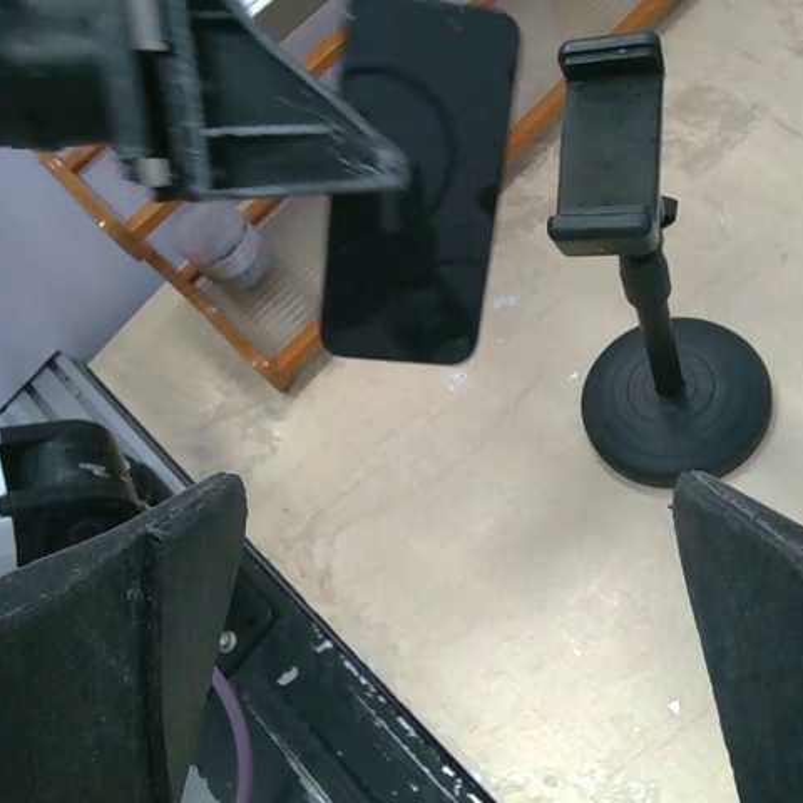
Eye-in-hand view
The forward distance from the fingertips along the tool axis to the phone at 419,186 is 18 cm.
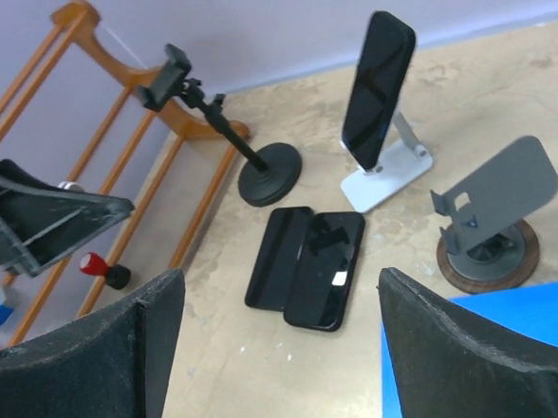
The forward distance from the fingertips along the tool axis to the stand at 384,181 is 29 cm.
